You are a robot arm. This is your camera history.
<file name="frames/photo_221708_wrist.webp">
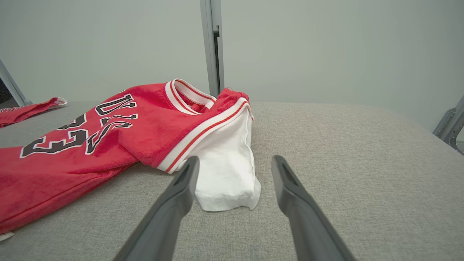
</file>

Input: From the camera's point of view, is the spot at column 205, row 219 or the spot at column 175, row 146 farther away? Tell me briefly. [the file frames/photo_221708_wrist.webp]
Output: My answer is the spot at column 175, row 146.
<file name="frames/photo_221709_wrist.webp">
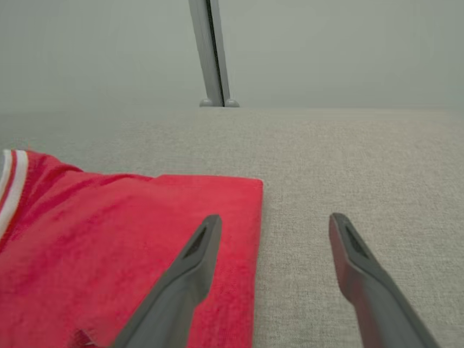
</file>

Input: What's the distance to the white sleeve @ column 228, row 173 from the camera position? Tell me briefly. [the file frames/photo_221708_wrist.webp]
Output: Looks like 7.1 in.
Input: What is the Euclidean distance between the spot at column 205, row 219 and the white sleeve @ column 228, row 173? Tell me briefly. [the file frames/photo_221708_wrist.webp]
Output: Roughly 1.8 in.
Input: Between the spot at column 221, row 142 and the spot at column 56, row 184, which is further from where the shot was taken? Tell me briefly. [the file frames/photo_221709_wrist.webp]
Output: The spot at column 221, row 142 lies farther out.
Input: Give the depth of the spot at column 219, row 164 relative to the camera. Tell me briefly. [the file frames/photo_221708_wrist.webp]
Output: It's roughly 7.5 in from the lens.
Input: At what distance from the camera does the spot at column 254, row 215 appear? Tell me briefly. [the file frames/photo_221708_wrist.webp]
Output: It's 6.6 in away.
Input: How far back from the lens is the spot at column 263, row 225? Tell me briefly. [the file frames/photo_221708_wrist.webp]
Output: 6.4 in.
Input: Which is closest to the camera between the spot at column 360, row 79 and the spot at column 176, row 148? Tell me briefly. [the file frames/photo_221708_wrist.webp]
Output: The closer one is the spot at column 176, row 148.
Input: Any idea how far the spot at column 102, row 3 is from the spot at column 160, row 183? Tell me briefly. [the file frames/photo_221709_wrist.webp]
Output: My estimate is 24.8 in.
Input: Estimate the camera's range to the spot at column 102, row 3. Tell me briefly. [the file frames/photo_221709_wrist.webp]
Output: I'd say 25.6 in.
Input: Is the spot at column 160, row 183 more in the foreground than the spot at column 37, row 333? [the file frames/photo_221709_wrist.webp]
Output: No
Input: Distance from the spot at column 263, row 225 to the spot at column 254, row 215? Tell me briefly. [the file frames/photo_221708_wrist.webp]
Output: approx 0.5 in
